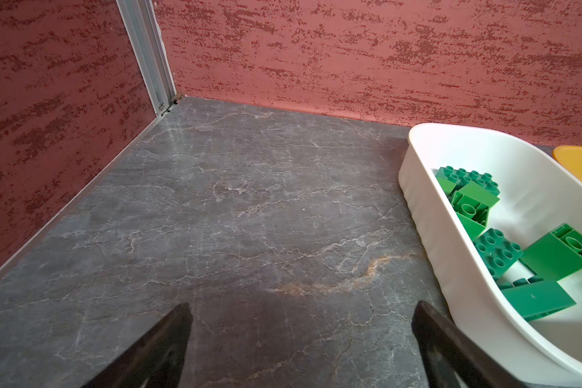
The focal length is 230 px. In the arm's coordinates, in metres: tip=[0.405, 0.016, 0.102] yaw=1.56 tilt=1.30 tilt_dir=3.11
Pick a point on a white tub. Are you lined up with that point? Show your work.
White tub: pixel (522, 342)
Going straight down, the gripper lands at: (287, 370)
Error right in the image ≈ 0.135 m
Error up in the image ≈ 0.002 m
Image right, in the arm's axes = (cos(yaw), sin(yaw)) = (cos(1.56), sin(1.56)) = (0.011, 1.000)
Image up, in the arm's axes = (-sin(yaw), cos(yaw)) = (-1.000, 0.011)
Move = error right × image right + error up × image up = 0.135 × (0.011, 1.000) + 0.002 × (-1.000, 0.011) = (-0.001, 0.135) m
Goal = tip + move = (0.405, 0.016) + (-0.001, 0.135) = (0.404, 0.151) m
Distance to move = √((-0.001)² + 0.135²) = 0.135 m
Lined up (within 0.02 m)? 0.135 ≥ 0.02, so no
